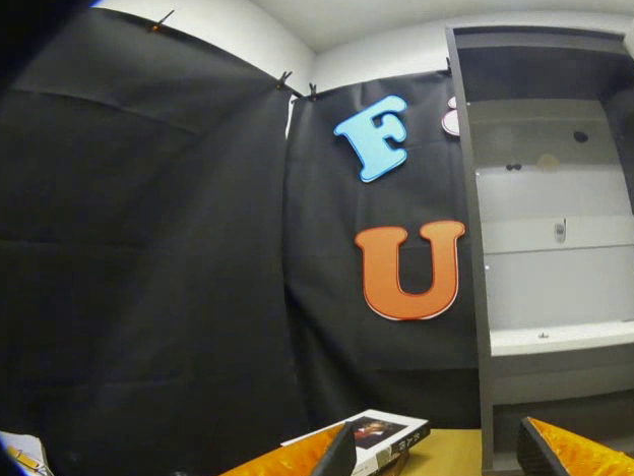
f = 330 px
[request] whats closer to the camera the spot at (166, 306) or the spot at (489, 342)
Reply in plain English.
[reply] The closer one is the spot at (489, 342).
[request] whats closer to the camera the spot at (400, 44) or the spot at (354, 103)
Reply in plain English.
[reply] The closer one is the spot at (354, 103).
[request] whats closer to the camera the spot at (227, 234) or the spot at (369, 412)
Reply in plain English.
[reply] The closer one is the spot at (369, 412).
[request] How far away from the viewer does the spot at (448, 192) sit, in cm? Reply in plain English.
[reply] The depth is 84.6 cm.
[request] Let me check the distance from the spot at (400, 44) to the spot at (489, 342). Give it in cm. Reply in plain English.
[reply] About 204.2 cm apart.
